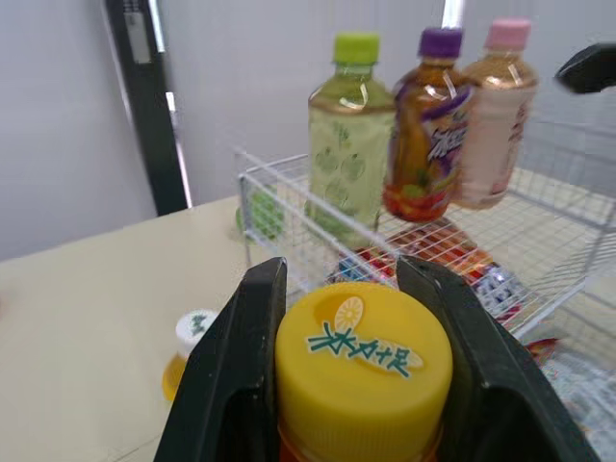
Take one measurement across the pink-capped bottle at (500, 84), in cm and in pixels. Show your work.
Real span: about 14.6 cm
Edges: (489, 207), (506, 19)
Span in pixels = sqrt((506 - 489)^2 + (207 - 19)^2) = 189 px
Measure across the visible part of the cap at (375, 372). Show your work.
Real span: about 2.9 cm
Edges: (276, 372), (451, 372)
Span in pixels = 451 - 276 = 175 px
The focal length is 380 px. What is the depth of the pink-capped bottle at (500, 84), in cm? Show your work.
Distance from the camera = focal length * real span / span in pixels = 380 * 14.6 / 189 = 29.4 cm
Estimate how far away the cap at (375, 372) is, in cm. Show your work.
Distance from the camera = focal length * real span / span in pixels = 380 * 2.9 / 175 = 6.3 cm
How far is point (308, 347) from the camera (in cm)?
6.6
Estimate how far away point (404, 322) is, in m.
0.070
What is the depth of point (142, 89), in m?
0.649
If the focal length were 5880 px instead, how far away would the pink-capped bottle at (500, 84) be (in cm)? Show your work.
Distance from the camera = focal length * real span / span in pixels = 5880 * 14.6 / 189 = 454.2 cm
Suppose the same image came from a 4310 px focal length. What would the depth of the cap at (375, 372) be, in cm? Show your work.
Distance from the camera = focal length * real span / span in pixels = 4310 * 2.9 / 175 = 71.4 cm
